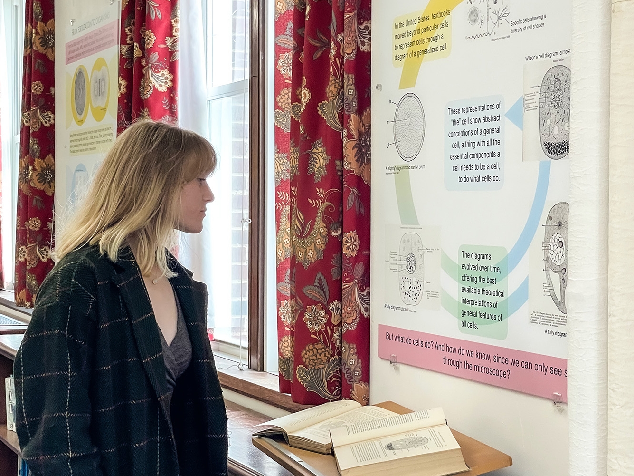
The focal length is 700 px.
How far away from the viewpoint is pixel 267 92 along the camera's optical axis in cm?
239

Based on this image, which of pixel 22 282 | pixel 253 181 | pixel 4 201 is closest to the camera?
pixel 253 181

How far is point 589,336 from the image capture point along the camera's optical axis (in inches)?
42.3

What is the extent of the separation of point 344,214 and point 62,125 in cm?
218

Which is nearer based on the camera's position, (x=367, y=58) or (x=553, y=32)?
(x=553, y=32)

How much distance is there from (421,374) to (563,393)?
1.23ft

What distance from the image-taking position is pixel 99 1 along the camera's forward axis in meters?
3.08

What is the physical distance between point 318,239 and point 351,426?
0.54 metres

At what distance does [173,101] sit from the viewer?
259 cm

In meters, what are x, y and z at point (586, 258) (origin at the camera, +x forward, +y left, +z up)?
(1.08, -0.41, -0.03)

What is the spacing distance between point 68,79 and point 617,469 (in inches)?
121

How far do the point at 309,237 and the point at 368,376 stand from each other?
0.38 m

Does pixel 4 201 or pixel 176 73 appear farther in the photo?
pixel 4 201

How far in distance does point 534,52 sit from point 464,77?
0.17 meters

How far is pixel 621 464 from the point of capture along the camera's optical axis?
1.04 meters

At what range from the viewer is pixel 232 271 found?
8.51ft

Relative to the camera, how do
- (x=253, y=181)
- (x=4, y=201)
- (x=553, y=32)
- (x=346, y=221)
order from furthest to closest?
(x=4, y=201), (x=253, y=181), (x=346, y=221), (x=553, y=32)

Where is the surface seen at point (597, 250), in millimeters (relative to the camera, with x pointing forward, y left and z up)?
(1062, -420, -19)

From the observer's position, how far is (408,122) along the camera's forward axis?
1.65 m

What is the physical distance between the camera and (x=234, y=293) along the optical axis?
259 centimetres

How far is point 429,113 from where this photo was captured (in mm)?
1609

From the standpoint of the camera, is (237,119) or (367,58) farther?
(237,119)

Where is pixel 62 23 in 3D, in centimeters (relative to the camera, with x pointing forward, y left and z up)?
(346, 127, 107)
